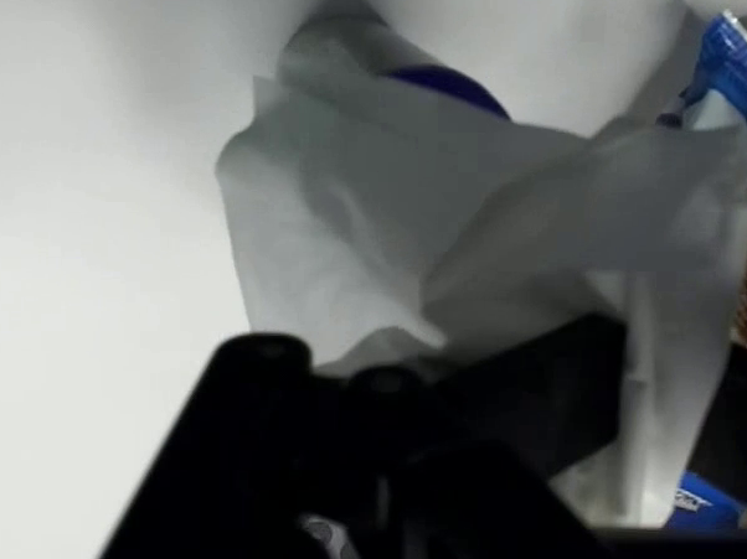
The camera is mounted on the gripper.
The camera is 33.2 centimeters above the table.
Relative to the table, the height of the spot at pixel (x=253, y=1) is 0.0 centimeters.
